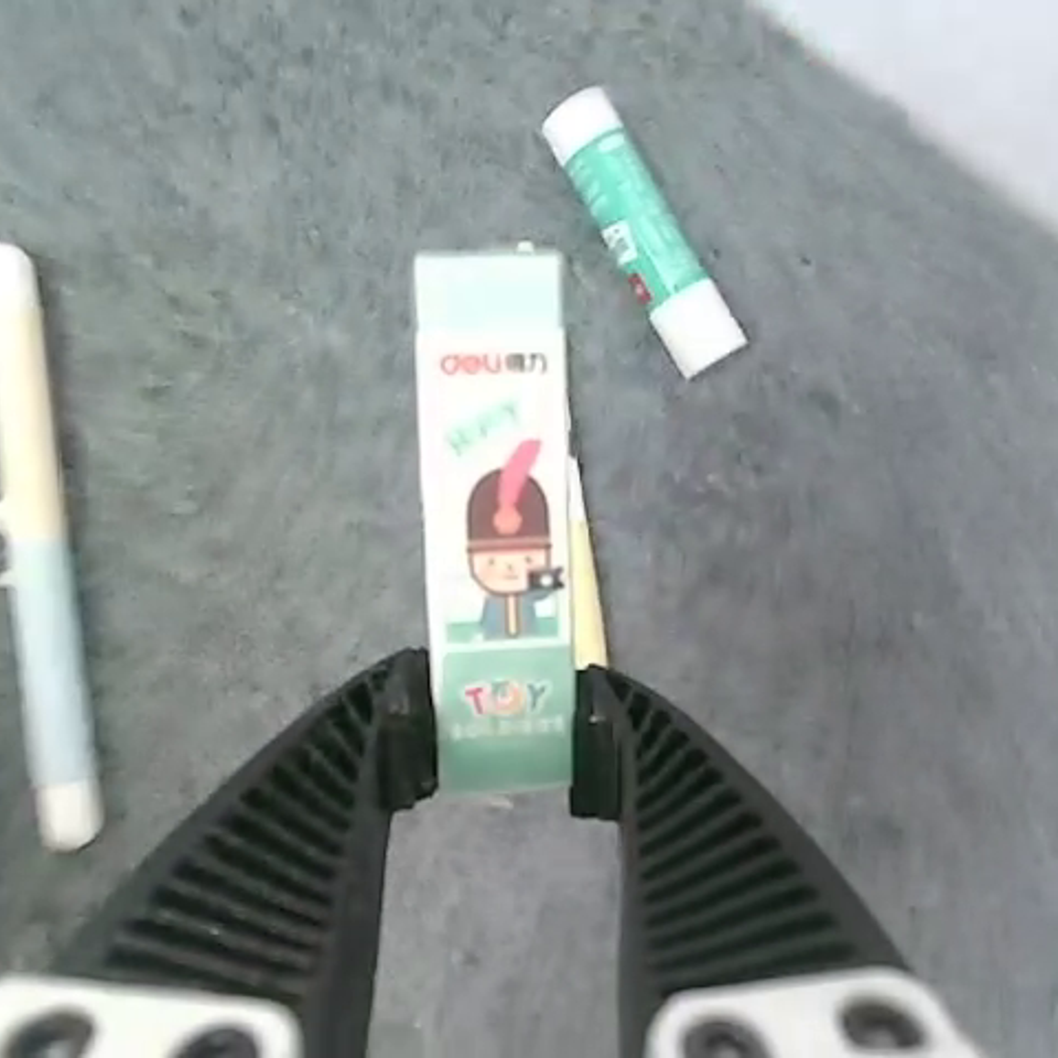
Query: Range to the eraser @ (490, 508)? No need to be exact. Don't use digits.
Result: thirteen centimetres
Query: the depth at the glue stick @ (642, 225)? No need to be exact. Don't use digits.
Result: twenty-eight centimetres
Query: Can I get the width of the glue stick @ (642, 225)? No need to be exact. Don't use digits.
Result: two centimetres
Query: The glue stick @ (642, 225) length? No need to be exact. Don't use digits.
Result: eight centimetres
